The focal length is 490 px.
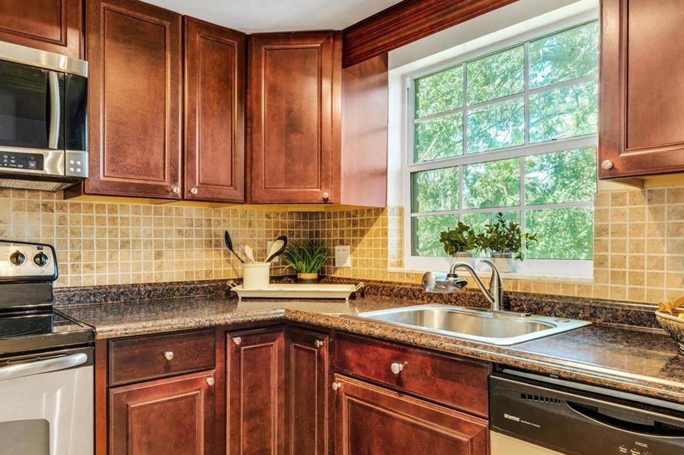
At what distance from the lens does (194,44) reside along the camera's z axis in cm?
217

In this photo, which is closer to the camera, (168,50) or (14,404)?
(14,404)

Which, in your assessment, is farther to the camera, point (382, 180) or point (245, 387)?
point (382, 180)

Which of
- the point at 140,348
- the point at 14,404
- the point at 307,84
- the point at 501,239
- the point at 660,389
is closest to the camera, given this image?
the point at 660,389

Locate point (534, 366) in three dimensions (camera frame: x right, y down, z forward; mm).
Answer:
(468, 342, 1243)

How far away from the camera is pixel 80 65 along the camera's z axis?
178cm

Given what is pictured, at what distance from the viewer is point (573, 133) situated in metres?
1.98

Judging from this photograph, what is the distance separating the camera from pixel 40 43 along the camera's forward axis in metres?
1.74

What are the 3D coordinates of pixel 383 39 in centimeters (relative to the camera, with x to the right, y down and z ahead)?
(17, -82, 221)

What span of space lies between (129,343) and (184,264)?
0.82 m

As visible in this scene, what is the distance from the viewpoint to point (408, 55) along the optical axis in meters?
2.34

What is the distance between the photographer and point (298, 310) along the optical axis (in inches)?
77.4

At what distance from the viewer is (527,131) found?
2.12 meters

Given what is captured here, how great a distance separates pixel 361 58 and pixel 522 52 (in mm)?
682

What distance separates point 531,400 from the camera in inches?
49.7

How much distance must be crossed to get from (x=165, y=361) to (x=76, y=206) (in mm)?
864

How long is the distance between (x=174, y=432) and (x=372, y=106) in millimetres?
1712

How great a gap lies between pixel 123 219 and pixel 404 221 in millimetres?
1361

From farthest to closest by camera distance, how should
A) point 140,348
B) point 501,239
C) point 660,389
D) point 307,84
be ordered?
point 307,84 > point 501,239 > point 140,348 > point 660,389

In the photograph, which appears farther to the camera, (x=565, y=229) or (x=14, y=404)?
(x=565, y=229)

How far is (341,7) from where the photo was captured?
214 centimetres

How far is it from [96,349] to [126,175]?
73 cm

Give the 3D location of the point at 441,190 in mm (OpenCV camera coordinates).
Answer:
(471, -174, 2439)
